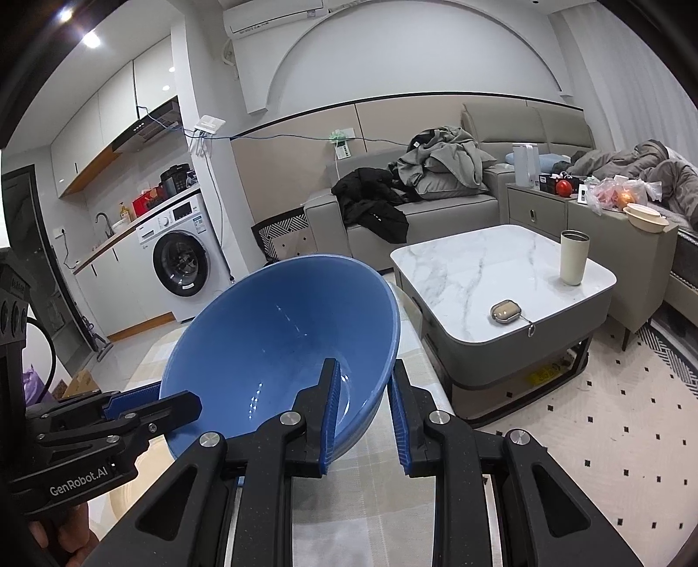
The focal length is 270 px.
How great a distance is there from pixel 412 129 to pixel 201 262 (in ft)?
6.797

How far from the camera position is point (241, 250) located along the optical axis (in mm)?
1808

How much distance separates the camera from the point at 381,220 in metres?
1.559

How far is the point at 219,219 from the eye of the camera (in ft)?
5.375

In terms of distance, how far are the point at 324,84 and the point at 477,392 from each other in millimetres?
2493

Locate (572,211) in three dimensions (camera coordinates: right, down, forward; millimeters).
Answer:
(904, -383, 837)

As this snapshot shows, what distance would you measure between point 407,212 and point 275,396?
62.94 inches

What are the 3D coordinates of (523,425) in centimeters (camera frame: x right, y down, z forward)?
(51.7, 40.1, 67.1)

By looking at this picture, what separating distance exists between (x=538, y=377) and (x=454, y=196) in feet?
4.510

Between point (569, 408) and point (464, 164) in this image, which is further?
point (464, 164)

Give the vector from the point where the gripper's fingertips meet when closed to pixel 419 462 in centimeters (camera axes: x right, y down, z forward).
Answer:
(1.5, 1.0, -6.4)

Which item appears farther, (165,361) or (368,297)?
(165,361)

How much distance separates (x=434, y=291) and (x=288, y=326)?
58.0 cm

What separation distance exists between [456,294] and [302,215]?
1912 mm

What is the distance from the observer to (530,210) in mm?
1156

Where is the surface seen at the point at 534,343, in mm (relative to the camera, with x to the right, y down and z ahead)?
(430, 106, 560)

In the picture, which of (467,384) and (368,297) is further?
(467,384)

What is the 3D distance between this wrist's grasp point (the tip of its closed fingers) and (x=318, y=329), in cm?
10.3

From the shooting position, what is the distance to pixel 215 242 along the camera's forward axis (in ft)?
5.565

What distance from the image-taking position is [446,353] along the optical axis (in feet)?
2.072

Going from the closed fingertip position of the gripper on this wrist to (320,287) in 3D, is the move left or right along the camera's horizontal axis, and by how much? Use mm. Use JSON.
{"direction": "left", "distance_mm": 35}

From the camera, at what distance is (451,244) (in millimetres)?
1019

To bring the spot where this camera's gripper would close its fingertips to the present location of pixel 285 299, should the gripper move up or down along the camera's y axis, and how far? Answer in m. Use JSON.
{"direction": "up", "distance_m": 0.037}

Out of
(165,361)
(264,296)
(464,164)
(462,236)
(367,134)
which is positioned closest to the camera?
(264,296)

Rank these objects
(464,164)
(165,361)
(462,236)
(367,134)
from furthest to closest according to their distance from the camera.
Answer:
(367,134), (464,164), (462,236), (165,361)

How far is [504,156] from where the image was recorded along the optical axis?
6.546ft

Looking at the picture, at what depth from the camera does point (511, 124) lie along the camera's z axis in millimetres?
1911
